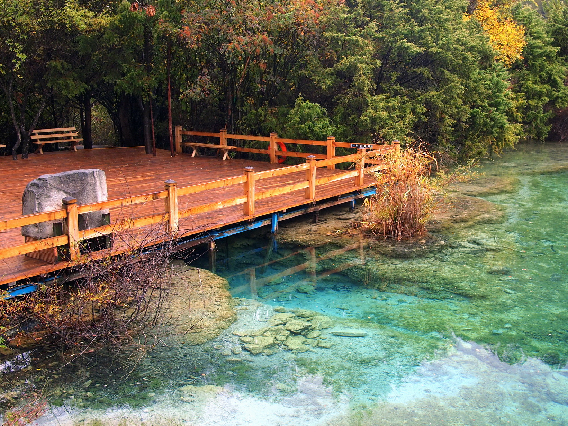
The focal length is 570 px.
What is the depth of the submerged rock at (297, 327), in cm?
745.3
